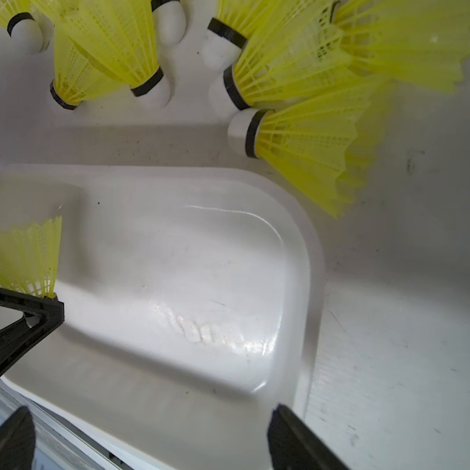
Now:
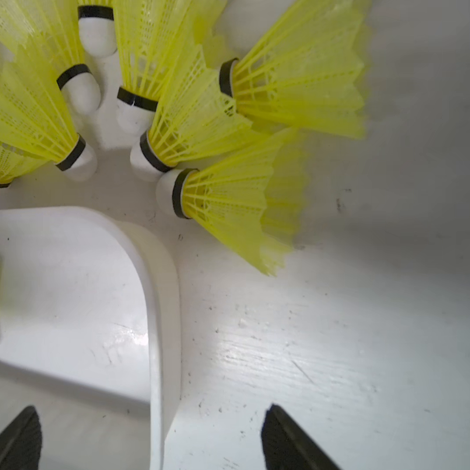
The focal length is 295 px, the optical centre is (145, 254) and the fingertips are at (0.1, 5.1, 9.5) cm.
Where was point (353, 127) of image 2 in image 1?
[450, 79]
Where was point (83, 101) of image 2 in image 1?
[169, 30]
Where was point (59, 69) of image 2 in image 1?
out of view
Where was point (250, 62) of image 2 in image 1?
[357, 3]
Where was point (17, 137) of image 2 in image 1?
[107, 50]
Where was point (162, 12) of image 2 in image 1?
out of view
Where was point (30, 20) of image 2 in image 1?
out of view
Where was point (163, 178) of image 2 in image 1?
[238, 116]
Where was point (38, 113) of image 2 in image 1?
[132, 29]
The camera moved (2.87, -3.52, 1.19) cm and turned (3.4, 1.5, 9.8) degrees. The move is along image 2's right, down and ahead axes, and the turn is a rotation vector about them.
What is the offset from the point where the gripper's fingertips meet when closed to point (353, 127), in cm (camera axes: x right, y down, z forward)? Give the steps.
Same point in image 1: (450, 79)
Lens distortion: small
Corrected for the turn = (450, 79) rotated by (-3.4, -1.5, -9.8) degrees = (394, 61)
Disparity in y = 61 − 127 = -66 px
Pixels from centre = 61 − 254 = -193 px
Depth = (focal length × move down − pixels from centre × move ahead) ÷ disparity = (295 × (-3.52) − (-193) × 1.19) ÷ (-66) = (-1038.4 − (-229.67)) ÷ (-66) = -808.73 ÷ (-66) = 12.3 cm
Right of the camera ≈ 8.7 cm
Down from the camera ≈ -4.9 cm
Offset = (right, down, depth) − fingertips = (8.7, -4.9, 12.3) − (0.1, 5.1, 9.5) = (8.6, -10.0, 2.8) cm
Would the fingertips close on that exact spot? no
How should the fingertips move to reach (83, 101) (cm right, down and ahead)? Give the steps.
Same point in image 1: (169, 30)
Lens distortion: small, but non-square pixels can throw off triangulation
Depth ≈ 19.6 cm
Right of the camera ≈ -4.2 cm
Down from the camera ≈ -9.4 cm
Offset = (right, down, depth) − fingertips = (-4.2, -9.4, 19.6) − (0.1, 5.1, 9.5) = (-4.3, -14.5, 10.1) cm
Would the fingertips close on that exact spot? no
